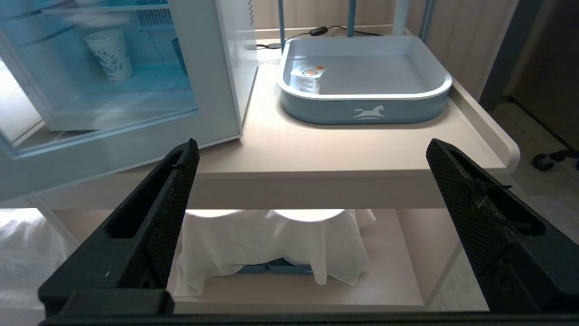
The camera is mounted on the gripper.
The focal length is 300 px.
Tell me how wide the cup located at (x=105, y=41) is. Give it in cm.
6.1 centimeters
How far from the cup located at (x=105, y=41) is the fridge located at (x=131, y=69) (cm)?
7.5 centimeters
camera to the cup located at (x=105, y=41) distance pls
Give it in cm.
58.0 centimeters
